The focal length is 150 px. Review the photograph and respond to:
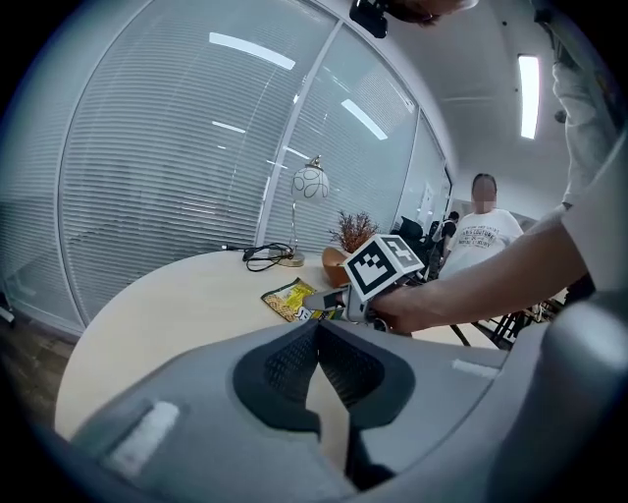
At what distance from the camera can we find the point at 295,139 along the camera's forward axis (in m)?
0.613

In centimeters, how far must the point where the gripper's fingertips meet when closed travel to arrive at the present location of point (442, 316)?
14.6

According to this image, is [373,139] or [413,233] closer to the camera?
[373,139]

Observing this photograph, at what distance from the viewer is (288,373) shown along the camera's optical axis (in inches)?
2.69

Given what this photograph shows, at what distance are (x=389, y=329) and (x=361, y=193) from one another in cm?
92.2

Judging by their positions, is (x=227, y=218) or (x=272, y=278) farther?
(x=227, y=218)

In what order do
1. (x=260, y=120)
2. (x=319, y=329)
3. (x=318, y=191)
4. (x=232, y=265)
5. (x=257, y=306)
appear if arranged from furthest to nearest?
(x=260, y=120) → (x=318, y=191) → (x=232, y=265) → (x=257, y=306) → (x=319, y=329)

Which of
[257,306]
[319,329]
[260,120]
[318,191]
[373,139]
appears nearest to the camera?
[319,329]

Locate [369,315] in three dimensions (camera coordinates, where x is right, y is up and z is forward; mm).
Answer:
(73, -91, 187)

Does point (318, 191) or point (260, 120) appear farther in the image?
point (260, 120)

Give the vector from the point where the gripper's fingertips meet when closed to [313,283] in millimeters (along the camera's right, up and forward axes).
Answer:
(-15, -51, 337)

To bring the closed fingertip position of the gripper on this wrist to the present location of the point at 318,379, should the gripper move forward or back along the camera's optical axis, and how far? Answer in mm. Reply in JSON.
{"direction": "forward", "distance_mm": 52}

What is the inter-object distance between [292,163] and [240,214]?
0.343m

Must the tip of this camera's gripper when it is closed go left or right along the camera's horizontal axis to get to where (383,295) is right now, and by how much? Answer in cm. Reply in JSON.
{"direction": "right", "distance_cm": 8.3}

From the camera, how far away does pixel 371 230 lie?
651mm

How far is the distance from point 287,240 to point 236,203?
30.4 cm

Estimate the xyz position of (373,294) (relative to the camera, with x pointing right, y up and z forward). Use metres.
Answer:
(0.070, -0.055, 0.171)

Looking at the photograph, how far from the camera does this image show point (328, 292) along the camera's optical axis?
0.801 feet

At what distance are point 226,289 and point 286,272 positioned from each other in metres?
0.202

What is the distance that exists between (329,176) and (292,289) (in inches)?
26.59

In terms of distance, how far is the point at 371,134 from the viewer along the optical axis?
81.7cm

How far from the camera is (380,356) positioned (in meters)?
0.059

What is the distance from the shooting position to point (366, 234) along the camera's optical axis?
0.634 m

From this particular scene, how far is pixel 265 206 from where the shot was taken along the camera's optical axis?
64.8 centimetres

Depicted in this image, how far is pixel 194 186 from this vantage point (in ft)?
1.545

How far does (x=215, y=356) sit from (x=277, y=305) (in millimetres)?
245

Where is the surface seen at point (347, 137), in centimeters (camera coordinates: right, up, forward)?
(18.9, 66.3, 74.2)
